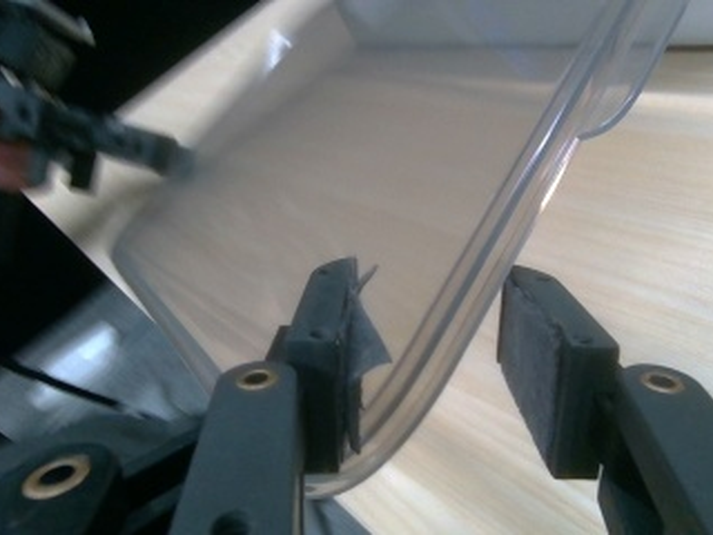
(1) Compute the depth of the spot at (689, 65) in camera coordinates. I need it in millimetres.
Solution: ~217 mm
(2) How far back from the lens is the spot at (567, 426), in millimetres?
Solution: ~71 mm
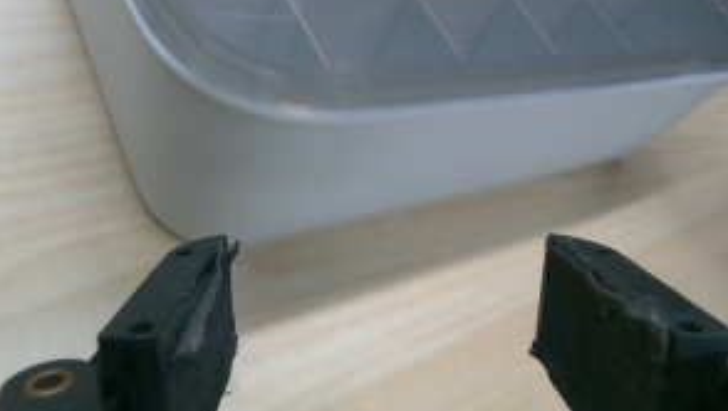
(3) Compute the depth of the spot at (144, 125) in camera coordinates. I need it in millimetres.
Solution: ~159 mm
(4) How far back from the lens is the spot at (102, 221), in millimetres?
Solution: ~177 mm
